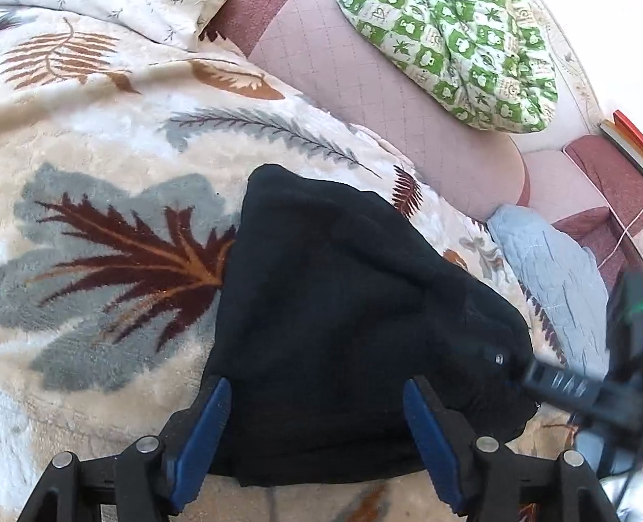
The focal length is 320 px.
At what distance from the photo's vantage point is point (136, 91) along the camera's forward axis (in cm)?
19.0

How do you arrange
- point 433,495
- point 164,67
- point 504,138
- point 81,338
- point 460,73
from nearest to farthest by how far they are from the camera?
point 81,338, point 433,495, point 164,67, point 460,73, point 504,138

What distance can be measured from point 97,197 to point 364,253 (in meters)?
0.155

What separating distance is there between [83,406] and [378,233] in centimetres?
18.9

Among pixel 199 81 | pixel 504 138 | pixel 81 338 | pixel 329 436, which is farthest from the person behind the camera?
pixel 504 138

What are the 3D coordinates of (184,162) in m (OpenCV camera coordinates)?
(-0.086, -0.065, 0.181)

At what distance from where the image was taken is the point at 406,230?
24.7 centimetres

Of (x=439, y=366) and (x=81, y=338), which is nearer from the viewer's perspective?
(x=81, y=338)

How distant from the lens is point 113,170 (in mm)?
141

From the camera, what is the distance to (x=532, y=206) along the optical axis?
2.339 feet

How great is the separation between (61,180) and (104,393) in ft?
0.356

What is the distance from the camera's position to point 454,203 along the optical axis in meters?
0.604

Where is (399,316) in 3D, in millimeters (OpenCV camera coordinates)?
(46, 32, 182)

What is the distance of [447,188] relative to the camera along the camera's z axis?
58.0 centimetres

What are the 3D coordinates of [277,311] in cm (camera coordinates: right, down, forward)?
(-2.0, 2.3, 14.2)

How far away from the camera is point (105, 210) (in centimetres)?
12.6

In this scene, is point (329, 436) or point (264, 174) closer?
point (329, 436)

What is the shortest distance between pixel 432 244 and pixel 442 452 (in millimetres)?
310

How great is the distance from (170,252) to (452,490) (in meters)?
0.147

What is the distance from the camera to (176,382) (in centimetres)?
10.4

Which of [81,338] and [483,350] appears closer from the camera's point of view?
[81,338]

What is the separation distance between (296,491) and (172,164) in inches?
7.40

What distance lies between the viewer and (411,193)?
422 mm
